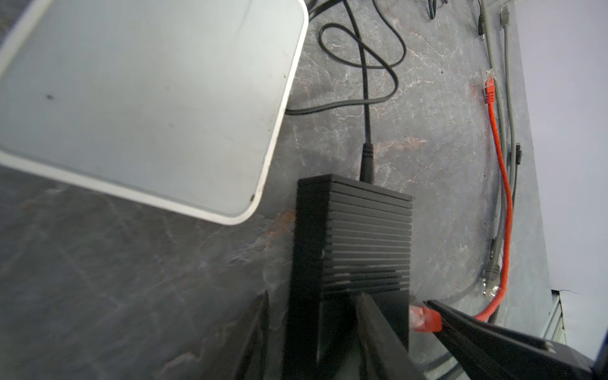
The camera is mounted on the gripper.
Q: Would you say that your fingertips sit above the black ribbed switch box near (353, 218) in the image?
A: No
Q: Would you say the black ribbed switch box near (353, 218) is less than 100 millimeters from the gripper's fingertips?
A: Yes
